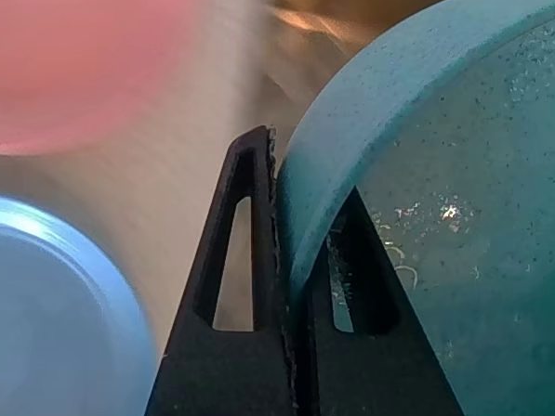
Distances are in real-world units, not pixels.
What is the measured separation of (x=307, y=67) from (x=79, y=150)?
15.5 centimetres

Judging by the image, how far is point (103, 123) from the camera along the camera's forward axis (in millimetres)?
343

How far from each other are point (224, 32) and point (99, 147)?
10.6cm

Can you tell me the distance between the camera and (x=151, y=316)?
351 millimetres

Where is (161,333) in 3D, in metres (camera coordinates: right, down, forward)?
(-0.068, 0.072, 0.349)

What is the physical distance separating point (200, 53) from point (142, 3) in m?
0.046

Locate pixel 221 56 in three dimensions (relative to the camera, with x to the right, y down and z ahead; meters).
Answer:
(-0.035, -0.094, 0.368)

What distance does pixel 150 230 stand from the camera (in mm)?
351

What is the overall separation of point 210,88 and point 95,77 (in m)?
0.069

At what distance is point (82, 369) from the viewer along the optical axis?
1.108 feet

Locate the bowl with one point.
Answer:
[549, 206]

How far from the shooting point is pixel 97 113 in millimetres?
344

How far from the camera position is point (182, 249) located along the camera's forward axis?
35.5 centimetres

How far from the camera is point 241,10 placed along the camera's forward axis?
374mm

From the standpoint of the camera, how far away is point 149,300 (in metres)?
0.350
